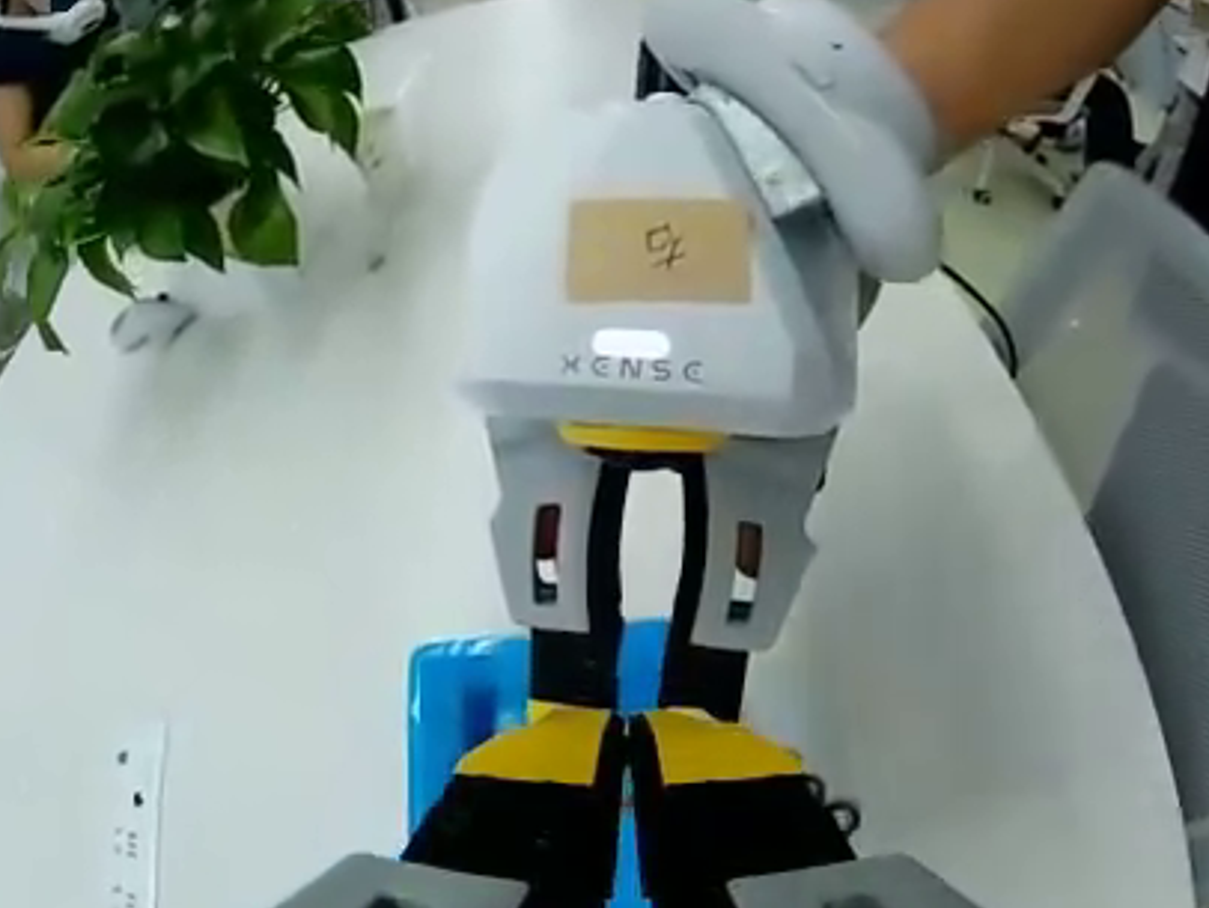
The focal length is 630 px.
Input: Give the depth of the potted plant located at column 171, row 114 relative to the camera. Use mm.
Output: Around 315 mm.
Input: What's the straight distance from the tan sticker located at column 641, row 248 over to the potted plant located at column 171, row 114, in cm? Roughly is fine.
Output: Around 44 cm.
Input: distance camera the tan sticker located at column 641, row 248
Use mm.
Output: Around 83 mm.
